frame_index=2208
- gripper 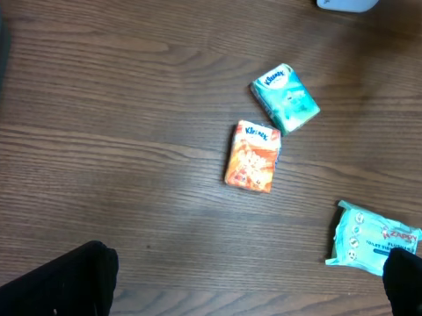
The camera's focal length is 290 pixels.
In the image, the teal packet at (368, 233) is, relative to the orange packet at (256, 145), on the right.
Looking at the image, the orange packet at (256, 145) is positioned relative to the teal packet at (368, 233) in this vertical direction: up.
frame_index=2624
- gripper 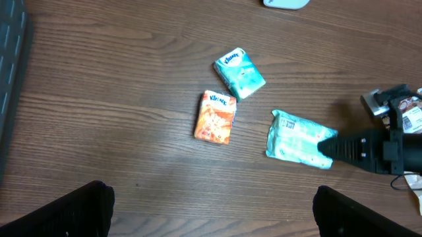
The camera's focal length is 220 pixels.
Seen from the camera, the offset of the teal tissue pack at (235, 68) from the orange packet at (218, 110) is 0.028 meters right, 0.068 meters up and 0.019 meters forward.
